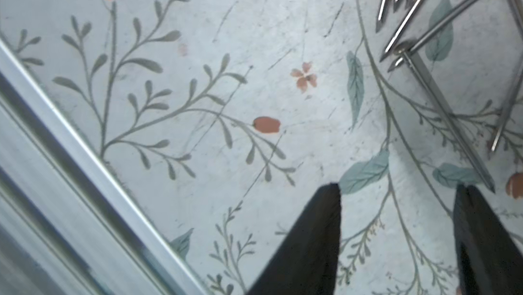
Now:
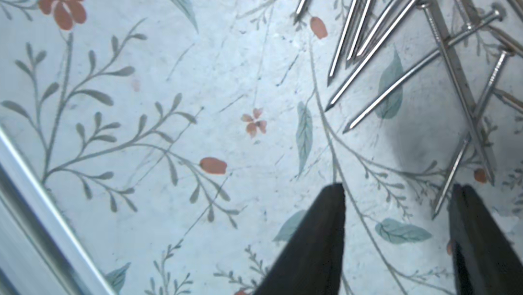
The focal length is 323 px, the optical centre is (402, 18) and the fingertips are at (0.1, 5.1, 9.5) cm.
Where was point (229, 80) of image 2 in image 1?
[276, 35]
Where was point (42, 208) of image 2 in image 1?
[103, 182]
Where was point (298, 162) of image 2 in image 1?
[351, 113]
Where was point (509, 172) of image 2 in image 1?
out of view
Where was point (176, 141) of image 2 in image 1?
[227, 103]
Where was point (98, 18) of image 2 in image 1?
out of view
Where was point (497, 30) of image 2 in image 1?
out of view
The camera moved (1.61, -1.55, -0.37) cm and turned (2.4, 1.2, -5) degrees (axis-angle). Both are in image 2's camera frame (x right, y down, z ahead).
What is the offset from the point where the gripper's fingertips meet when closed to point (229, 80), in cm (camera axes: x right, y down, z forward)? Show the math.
Match in image 1: (276, 35)
Lens distortion: small, but non-square pixels can throw off triangulation
Depth by eye ≈ 12.7 cm
Right of the camera = (x - centre x) * depth / focal length = (229 - 402) * 12.7 / 323 = -6.8 cm
Down from the camera = (y - centre y) * depth / focal length = (80 - 18) * 12.7 / 323 = 2.4 cm
From the fingertips = (right, down, depth) - fingertips = (-6.8, 2.4, 12.7) - (0.1, 5.1, 9.5) = (-6.9, -2.7, 3.2) cm
Would closing now pinch that exact spot? no
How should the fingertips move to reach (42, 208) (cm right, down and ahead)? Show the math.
Match in image 1: (103, 182)
Lens distortion: small
With the camera's turn undone = (103, 182) rotated by (-2.4, -1.2, 5) degrees = (69, 175)
Disparity in y = 175 - 208 = -33 px
Pixels from centre = 175 - 18 = 157 px
Depth = (focal length * move down - pixels from centre * move ahead) / disparity = (323 * (-1.55) - 157 * (-0.37)) / (-33) = (-500.65 - (-58.09)) / (-33) = -442.56 / (-33) = 13.4 cm
Right of the camera ≈ -15.0 cm
Down from the camera ≈ 7.4 cm
From the fingertips = (right, down, depth) - fingertips = (-15.0, 7.4, 13.4) - (0.1, 5.1, 9.5) = (-15.1, 2.3, 3.9) cm
Would closing now pinch that exact spot? no
